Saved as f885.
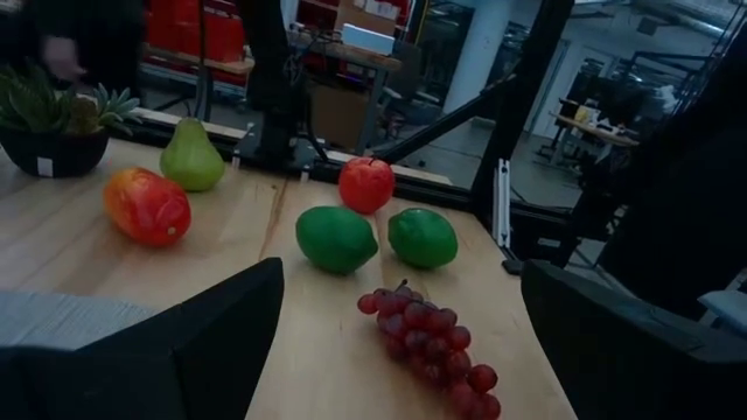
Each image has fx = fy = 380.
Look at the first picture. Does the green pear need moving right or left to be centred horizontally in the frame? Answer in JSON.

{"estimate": "right"}

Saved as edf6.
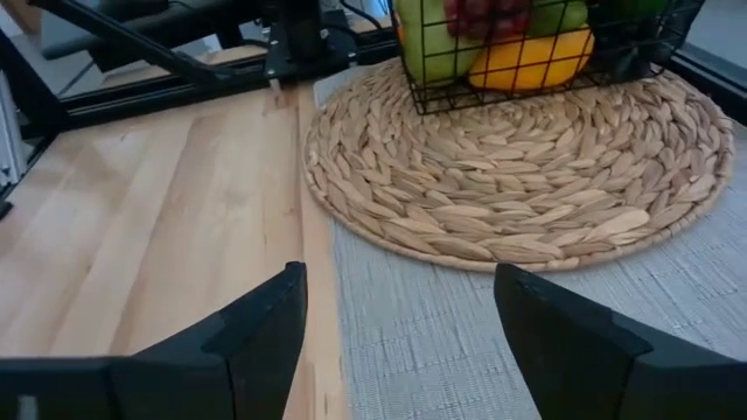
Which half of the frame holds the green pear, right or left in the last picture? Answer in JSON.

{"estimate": "right"}

